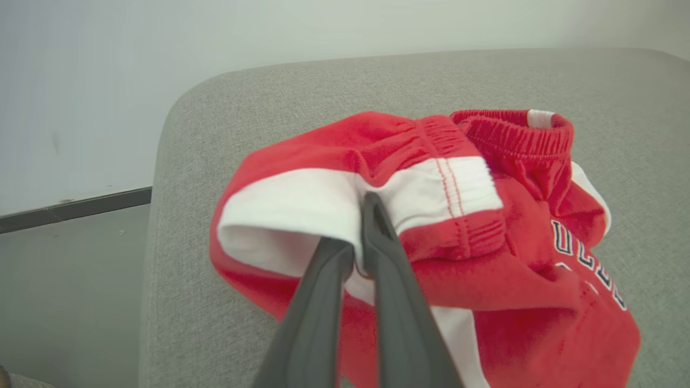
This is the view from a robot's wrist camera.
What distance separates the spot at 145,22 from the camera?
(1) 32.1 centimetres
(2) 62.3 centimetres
(1) 32.1 centimetres
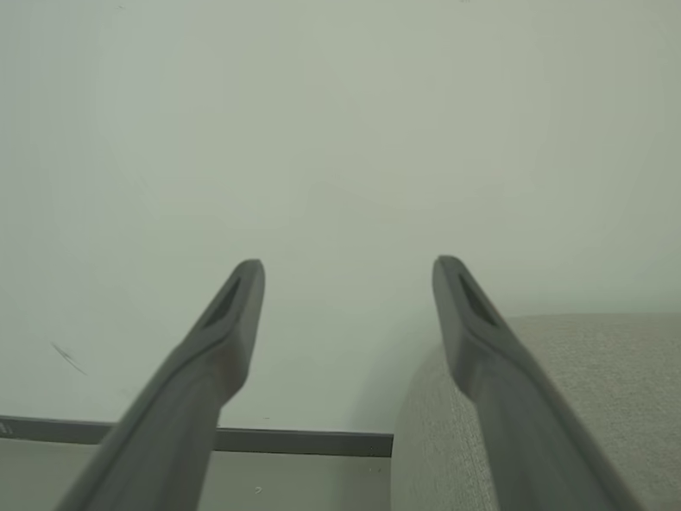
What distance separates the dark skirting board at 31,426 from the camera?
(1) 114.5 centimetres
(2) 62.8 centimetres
(2) 62.8 centimetres
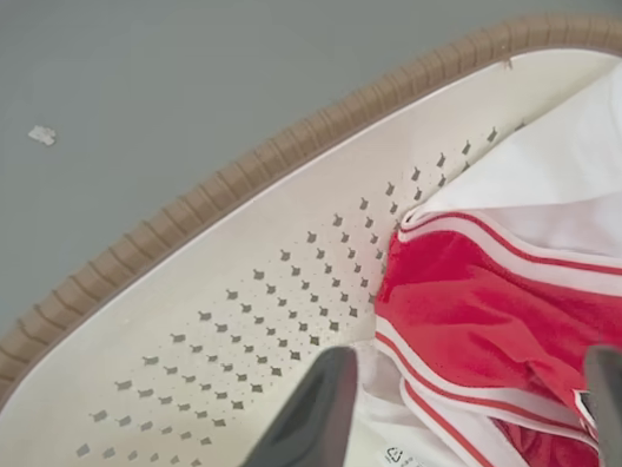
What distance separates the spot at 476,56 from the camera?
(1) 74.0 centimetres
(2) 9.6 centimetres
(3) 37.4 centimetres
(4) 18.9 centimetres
(4) 18.9 centimetres
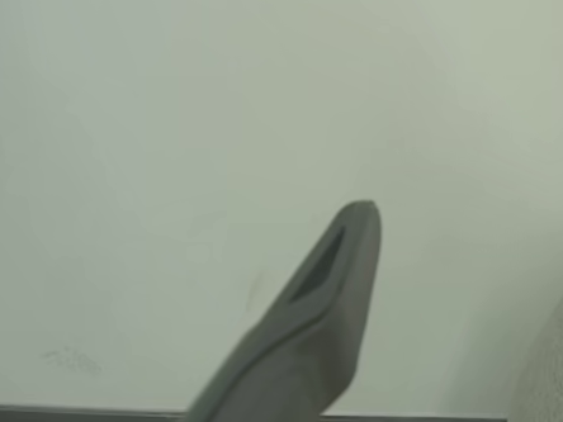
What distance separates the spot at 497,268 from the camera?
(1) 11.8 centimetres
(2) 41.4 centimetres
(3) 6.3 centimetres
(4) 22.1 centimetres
(2) 41.4 centimetres
